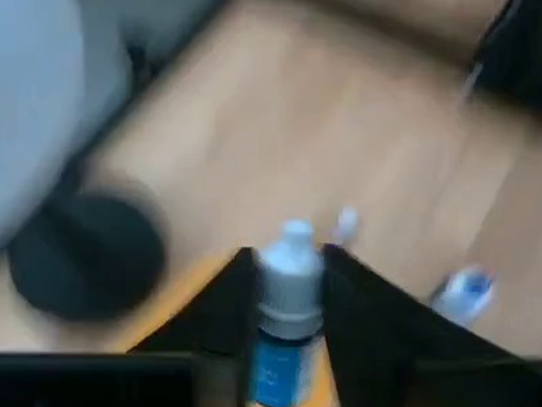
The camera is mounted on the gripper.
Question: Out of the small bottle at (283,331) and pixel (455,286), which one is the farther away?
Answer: pixel (455,286)

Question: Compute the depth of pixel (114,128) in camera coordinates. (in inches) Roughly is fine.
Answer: 19in

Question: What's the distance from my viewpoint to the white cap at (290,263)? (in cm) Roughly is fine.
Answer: 9cm

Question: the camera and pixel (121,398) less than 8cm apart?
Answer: yes

